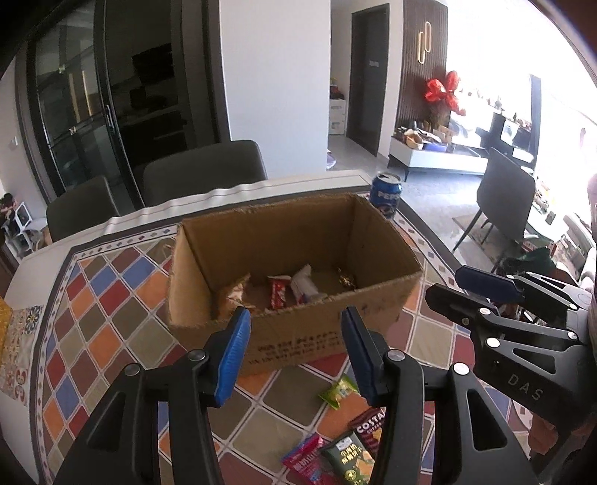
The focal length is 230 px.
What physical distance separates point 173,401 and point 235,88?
4.265ft

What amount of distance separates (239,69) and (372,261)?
3.885ft

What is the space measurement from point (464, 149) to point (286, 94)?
2.470m

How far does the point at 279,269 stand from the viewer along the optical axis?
33.7 cm

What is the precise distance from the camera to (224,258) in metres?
0.294

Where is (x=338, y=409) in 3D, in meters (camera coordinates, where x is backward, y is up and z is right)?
(-0.227, -0.187, 0.051)

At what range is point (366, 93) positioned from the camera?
252.5 centimetres

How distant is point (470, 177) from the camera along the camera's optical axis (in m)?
2.381

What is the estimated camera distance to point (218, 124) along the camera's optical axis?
3.496 ft

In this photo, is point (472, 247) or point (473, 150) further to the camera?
point (473, 150)

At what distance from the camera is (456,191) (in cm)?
204.7

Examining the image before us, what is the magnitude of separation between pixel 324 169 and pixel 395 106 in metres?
1.389

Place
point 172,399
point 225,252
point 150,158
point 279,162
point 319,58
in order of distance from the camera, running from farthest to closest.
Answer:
point 150,158
point 279,162
point 319,58
point 225,252
point 172,399

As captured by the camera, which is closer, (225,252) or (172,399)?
(172,399)

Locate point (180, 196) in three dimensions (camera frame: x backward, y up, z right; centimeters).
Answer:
(-57.9, 16.4, -32.9)

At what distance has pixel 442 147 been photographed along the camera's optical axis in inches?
72.64

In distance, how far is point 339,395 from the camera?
0.745 ft

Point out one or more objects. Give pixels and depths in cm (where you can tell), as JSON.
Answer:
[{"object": "dark green packet", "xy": [349, 457]}, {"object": "brown Costa packet", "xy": [368, 429], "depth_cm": 19.8}, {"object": "blue Pepsi can", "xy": [386, 196], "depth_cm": 40.0}, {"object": "red packet", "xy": [279, 293], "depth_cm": 31.7}, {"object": "small green packet", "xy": [340, 392], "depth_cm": 23.0}, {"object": "white packet", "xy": [304, 285], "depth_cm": 31.9}]
